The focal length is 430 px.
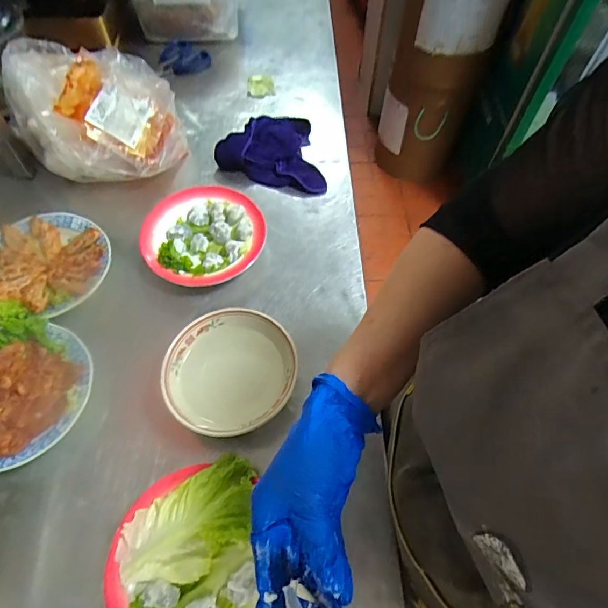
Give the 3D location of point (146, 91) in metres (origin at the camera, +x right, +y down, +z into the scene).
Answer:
(-0.222, -0.301, 0.618)

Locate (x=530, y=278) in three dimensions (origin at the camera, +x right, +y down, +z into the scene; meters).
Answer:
(0.112, -0.013, 0.211)

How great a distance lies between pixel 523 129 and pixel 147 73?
109.5 centimetres

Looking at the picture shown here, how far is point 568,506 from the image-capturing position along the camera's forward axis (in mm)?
185

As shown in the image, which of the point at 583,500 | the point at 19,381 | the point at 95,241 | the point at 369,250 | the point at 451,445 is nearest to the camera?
the point at 583,500

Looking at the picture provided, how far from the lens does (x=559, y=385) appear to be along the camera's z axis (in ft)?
0.63

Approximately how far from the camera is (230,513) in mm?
428

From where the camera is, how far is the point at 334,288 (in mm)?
590

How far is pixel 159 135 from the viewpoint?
0.65 m

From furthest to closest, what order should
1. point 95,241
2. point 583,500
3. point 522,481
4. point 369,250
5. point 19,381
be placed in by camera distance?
point 369,250 → point 95,241 → point 19,381 → point 522,481 → point 583,500

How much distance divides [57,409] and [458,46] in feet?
4.42

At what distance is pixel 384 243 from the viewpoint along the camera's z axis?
1471mm

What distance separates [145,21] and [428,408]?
87.9cm

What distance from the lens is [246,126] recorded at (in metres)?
0.72

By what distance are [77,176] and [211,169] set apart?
19.2 cm

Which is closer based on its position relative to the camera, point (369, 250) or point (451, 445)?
point (451, 445)

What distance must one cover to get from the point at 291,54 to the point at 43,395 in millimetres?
723

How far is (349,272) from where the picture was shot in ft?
1.98

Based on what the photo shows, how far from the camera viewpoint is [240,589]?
38.4cm

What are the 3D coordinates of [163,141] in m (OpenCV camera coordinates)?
(-0.209, -0.244, 0.653)

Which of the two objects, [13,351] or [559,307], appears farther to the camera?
[13,351]

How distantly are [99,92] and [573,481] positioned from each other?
0.68m

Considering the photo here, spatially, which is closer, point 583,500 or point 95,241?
point 583,500
